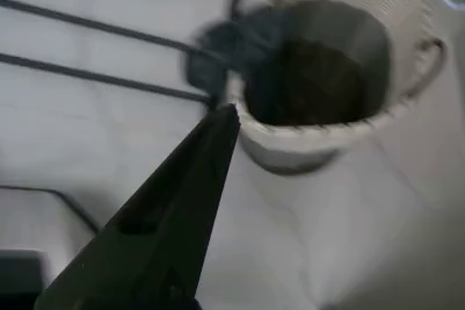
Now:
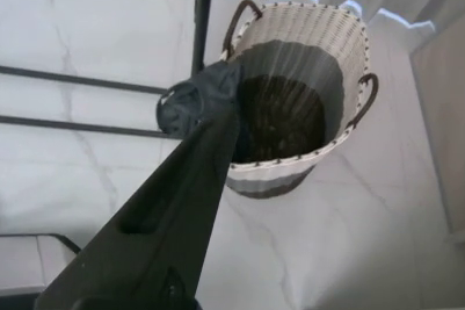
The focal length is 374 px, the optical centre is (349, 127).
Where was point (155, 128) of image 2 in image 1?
[180, 85]
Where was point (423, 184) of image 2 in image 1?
[460, 178]
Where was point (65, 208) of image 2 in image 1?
[70, 165]
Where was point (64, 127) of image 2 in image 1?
[77, 75]
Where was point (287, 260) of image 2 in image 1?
[309, 248]
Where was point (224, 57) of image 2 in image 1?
[268, 1]
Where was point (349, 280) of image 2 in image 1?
[375, 276]
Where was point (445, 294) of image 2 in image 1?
out of view
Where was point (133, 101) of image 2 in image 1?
[155, 54]
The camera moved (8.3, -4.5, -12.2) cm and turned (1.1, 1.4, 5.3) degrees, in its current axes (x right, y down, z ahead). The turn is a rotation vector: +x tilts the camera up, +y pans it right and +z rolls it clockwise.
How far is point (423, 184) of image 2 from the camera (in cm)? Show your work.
In image 1: (460, 178)
Lens distortion: small
With the camera's turn undone = (460, 178) rotated by (-1.1, -1.4, -5.3) degrees = (455, 175)
Shift in x = 455 - 423 = 32 px
Pixels from centre = 455 - 349 = 106 px
Depth = (focal length × move right - pixels from centre × move ahead) / shift = (374 × 8.3 - 106 × (-12.2)) / 32 = (3104.2 - (-1293.2)) / 32 = 4397.4 / 32 = 137.4 cm
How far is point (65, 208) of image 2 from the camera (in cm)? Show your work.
In image 1: (70, 165)
Lens distortion: small
With the camera's turn undone = (70, 165) rotated by (-1.1, -1.4, -5.3) degrees = (60, 200)
Shift in y = 200 - 208 = -8 px, too small to triangulate
Estimated depth ≈ 91.8 cm
